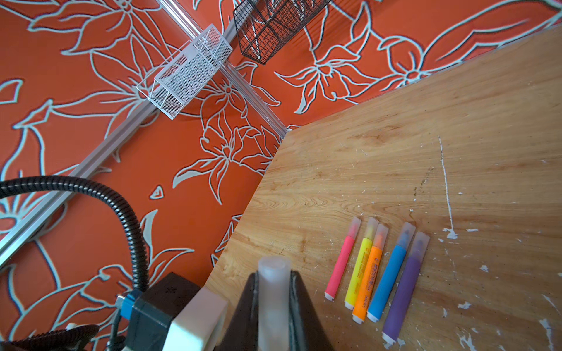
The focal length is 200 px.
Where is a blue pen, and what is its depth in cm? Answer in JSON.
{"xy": [377, 305], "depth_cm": 25.4}
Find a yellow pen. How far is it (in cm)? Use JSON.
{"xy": [371, 224], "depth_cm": 32.6}
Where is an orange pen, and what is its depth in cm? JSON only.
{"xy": [367, 283], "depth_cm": 27.6}
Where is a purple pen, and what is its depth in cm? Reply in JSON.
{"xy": [401, 302], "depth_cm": 23.9}
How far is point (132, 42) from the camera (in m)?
0.59
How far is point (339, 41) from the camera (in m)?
0.52
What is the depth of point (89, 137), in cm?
50.8
